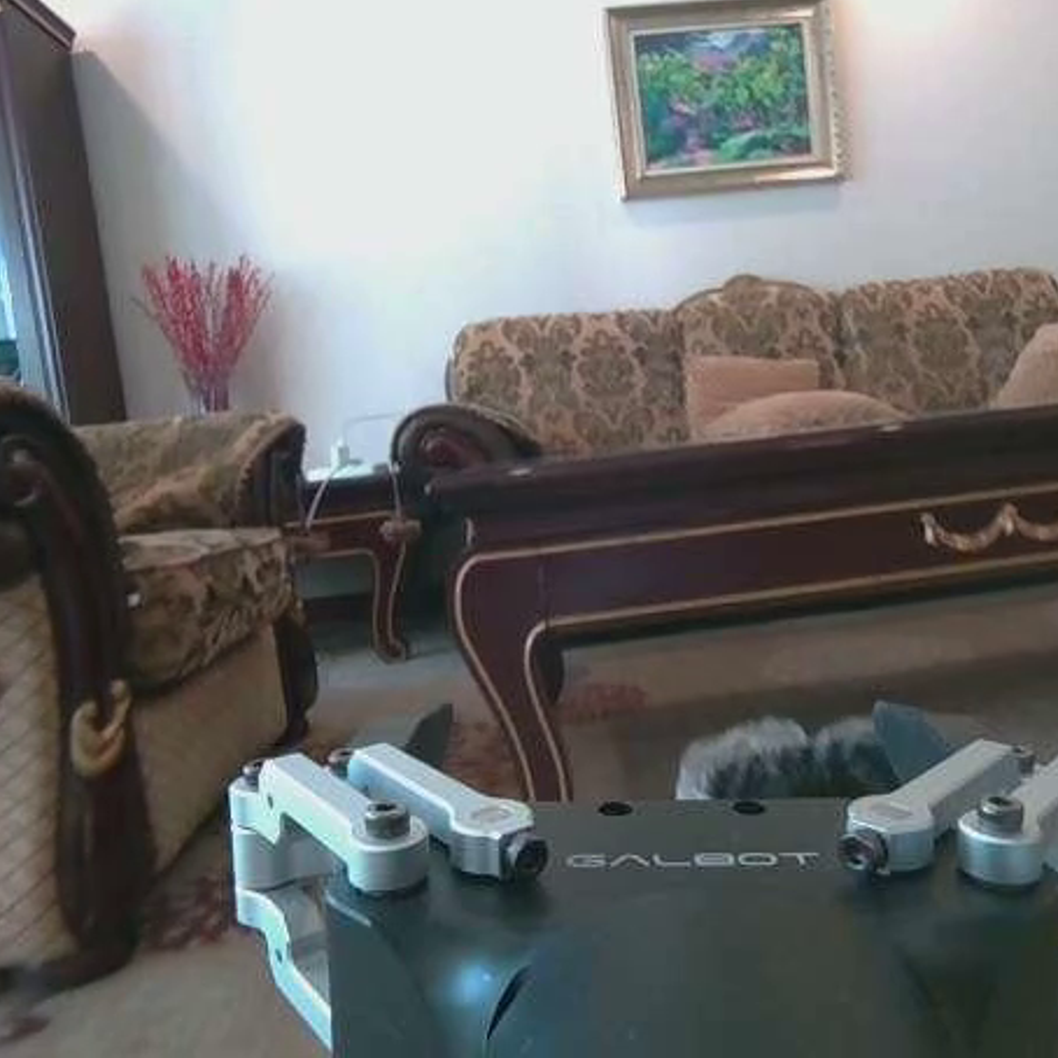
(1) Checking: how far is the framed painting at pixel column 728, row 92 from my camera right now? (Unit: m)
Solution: 3.27 meters
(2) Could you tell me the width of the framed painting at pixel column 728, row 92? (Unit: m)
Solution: 0.80 meters
